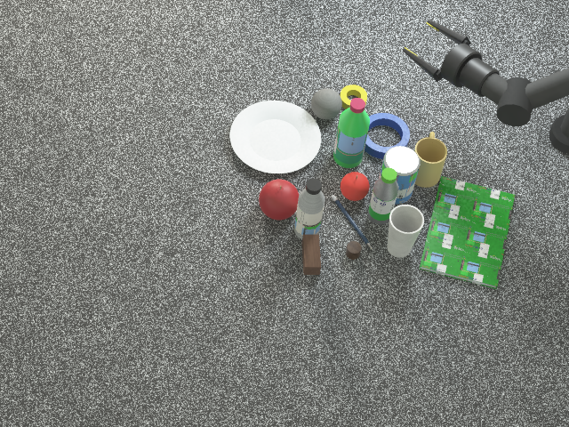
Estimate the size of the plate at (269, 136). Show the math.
True span ≈ 19.1 cm
Endpoints: (230, 136), (320, 136)
Span in pixels = 320 − 230 = 90 px
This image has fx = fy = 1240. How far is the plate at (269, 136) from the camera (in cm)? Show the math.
Depth = focal length × true span / span in pixels = 1240 × 19.1 / 90 = 263.2 cm
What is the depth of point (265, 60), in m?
2.752
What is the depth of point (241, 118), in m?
2.638
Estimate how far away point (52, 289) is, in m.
2.394
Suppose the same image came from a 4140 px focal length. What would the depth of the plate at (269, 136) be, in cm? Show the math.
Depth = focal length × true span / span in pixels = 4140 × 19.1 / 90 = 878.6 cm
